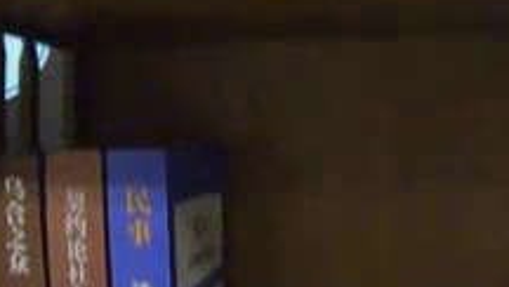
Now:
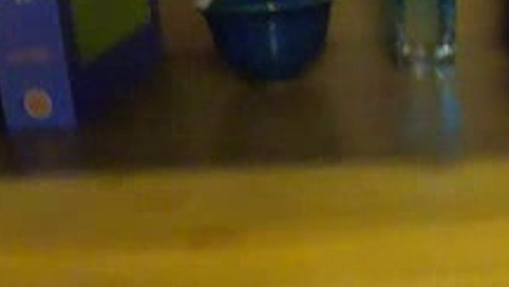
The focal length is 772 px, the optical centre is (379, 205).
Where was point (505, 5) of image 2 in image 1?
out of view
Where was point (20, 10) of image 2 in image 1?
out of view
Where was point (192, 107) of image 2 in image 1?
out of view
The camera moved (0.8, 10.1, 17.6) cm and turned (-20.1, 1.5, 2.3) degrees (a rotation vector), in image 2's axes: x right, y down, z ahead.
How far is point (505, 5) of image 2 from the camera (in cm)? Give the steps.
In image 1: out of view, so can't triangulate
Estimated depth ~ 47.6 cm
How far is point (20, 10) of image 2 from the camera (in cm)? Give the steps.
In image 1: out of view, so can't triangulate
Estimated depth ~ 31.0 cm
